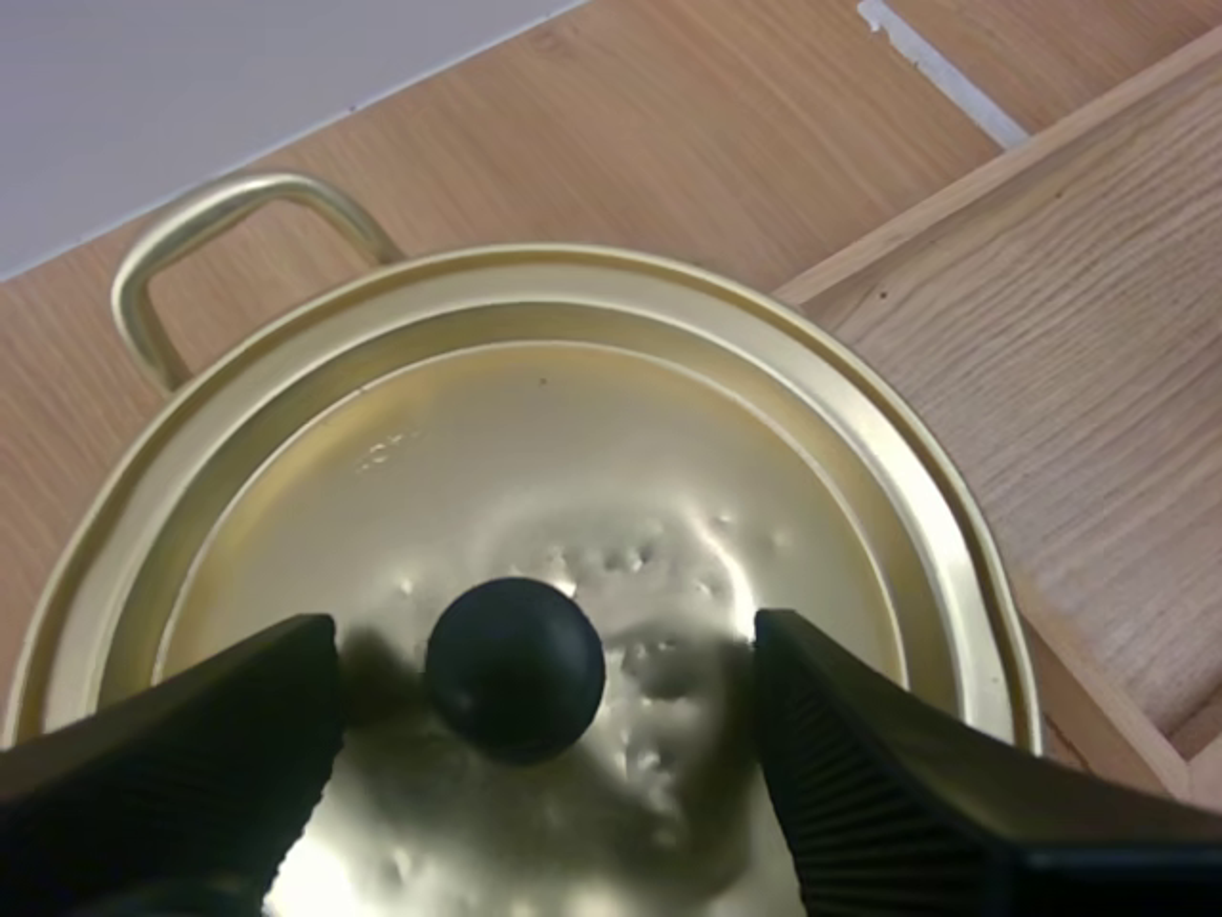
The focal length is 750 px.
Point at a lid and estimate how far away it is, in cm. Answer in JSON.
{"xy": [604, 425], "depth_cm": 14.5}
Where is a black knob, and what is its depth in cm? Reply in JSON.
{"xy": [516, 669], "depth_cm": 10.0}
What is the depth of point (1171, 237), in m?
0.237
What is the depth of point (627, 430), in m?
0.145
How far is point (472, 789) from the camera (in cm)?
11.8
